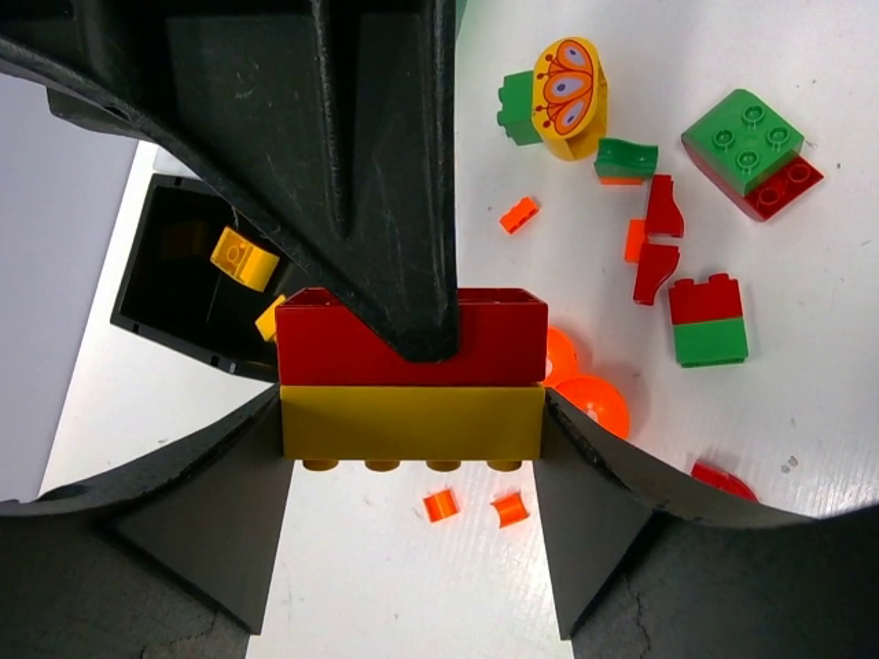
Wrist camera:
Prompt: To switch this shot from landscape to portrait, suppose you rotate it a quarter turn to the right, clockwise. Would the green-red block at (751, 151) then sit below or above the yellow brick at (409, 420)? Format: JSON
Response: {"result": "below"}

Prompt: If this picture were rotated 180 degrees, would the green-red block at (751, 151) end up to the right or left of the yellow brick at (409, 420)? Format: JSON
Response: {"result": "left"}

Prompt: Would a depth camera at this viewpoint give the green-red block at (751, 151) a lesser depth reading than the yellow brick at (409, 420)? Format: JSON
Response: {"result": "no"}

